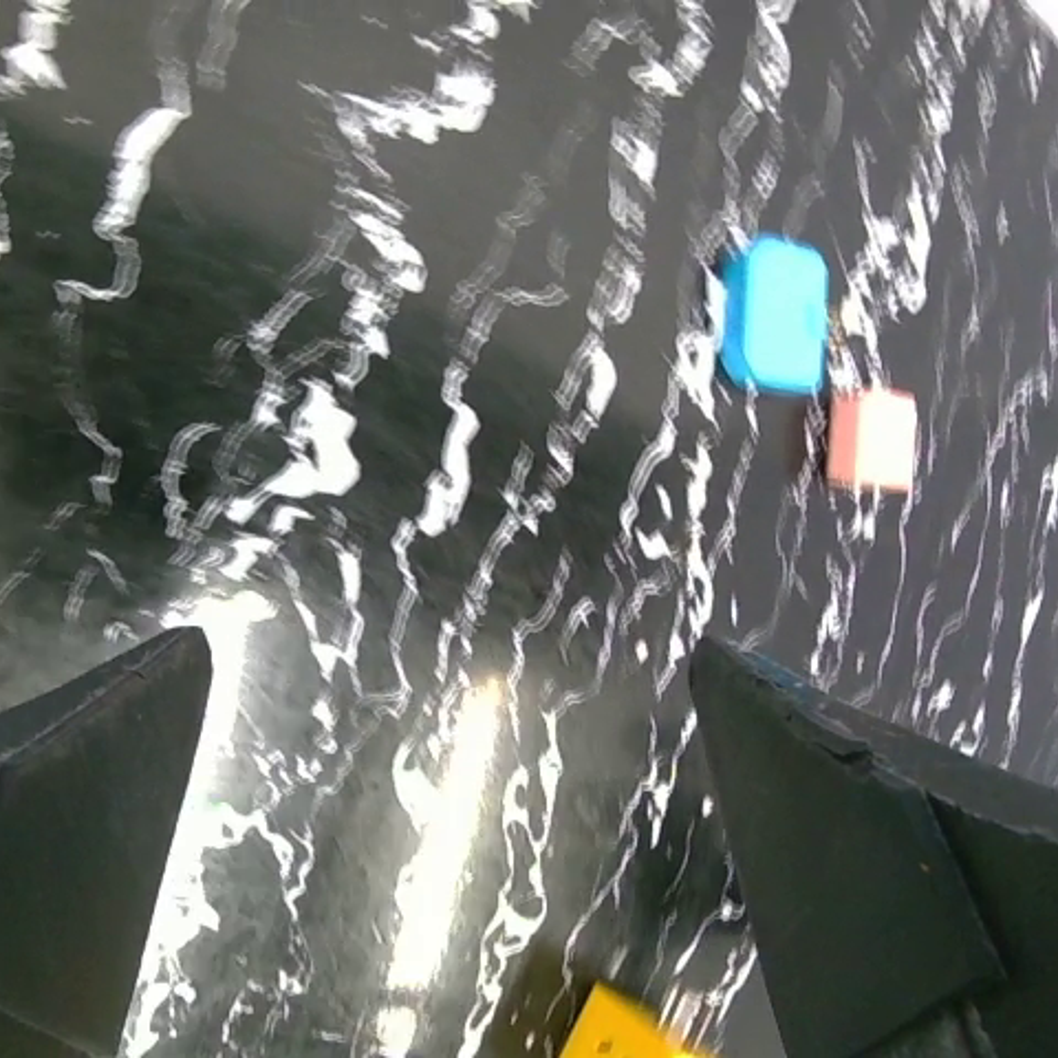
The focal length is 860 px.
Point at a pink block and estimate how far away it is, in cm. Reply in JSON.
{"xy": [871, 446], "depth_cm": 42.2}
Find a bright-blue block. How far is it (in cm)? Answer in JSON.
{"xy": [779, 276], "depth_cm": 39.7}
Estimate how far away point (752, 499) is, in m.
0.42
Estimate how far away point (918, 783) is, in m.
0.08
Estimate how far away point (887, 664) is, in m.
0.48
